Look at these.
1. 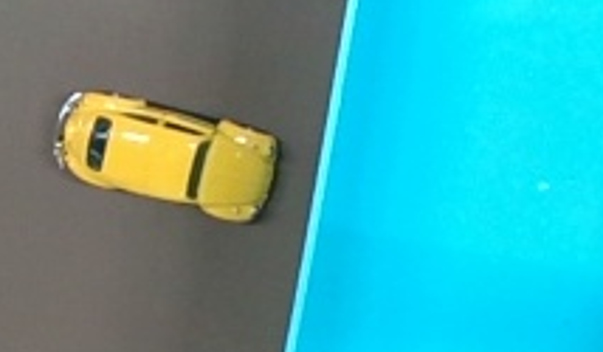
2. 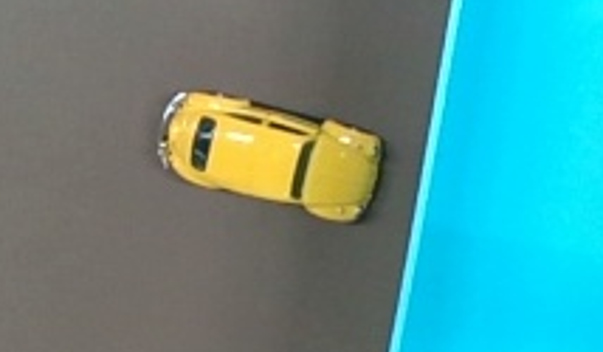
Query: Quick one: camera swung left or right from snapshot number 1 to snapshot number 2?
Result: left
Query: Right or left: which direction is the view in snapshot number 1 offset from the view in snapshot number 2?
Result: right
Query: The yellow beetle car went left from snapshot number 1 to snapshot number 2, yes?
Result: no
